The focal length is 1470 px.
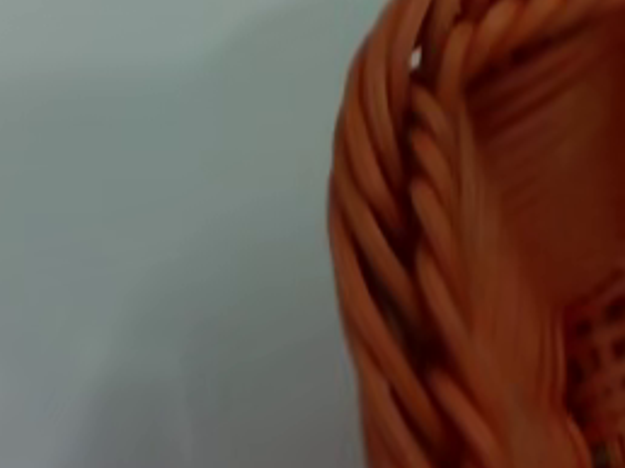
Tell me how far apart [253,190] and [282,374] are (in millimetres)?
34

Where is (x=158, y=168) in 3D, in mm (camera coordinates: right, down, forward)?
(-29, -12, 274)

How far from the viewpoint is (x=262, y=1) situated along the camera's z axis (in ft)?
0.910

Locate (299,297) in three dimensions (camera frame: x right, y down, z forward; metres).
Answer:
(-0.002, 0.011, 0.268)

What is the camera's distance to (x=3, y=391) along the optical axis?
269mm

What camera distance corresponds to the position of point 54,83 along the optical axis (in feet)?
0.912

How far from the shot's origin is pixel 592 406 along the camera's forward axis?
24.8cm

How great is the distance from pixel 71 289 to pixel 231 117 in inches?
1.72

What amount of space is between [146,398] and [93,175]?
0.140 ft

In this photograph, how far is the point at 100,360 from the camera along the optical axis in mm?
269

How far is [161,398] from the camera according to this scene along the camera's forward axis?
0.267 m

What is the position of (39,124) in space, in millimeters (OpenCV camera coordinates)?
(-52, -21, 277)

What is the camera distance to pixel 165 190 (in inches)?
10.75

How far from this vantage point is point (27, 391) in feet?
0.882

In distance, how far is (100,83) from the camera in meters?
0.277

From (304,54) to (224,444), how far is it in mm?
73
